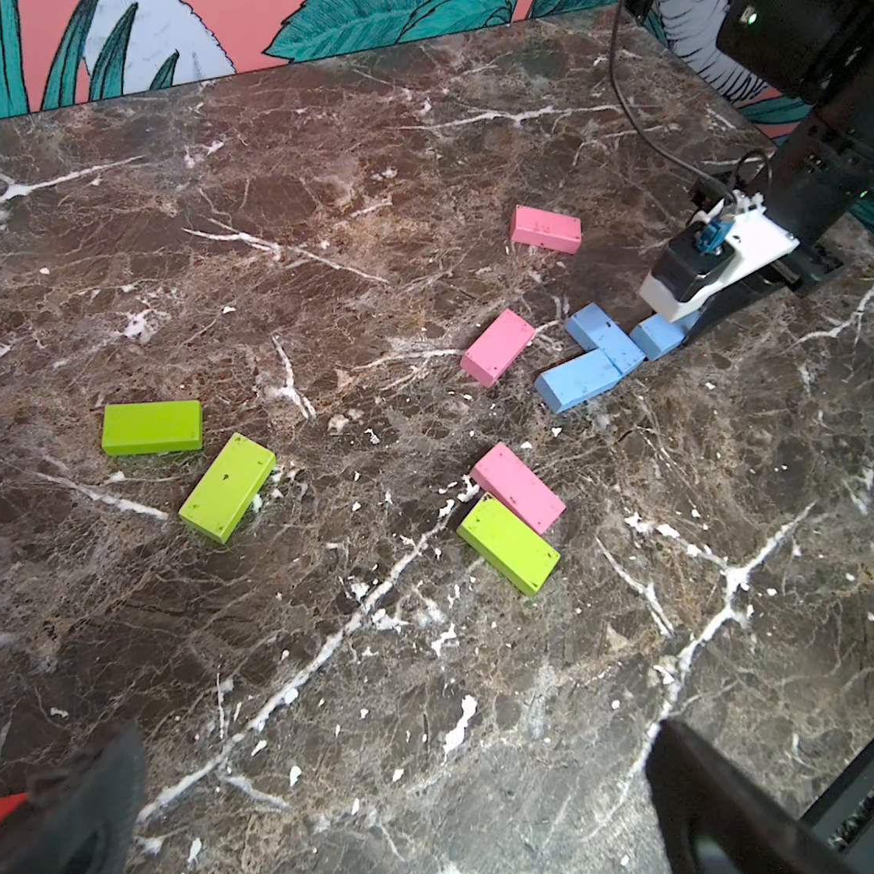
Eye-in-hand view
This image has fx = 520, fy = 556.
The distance from the fingertips to the paired lime green block @ x=492, y=530 is 24.7 cm.
Depth-wise, along the approach, the paired pink block @ x=502, y=472 lies in front of the fingers by 24.9 cm.
Aligning the TCP with the paired pink block @ x=502, y=472 requires a shift to the right.
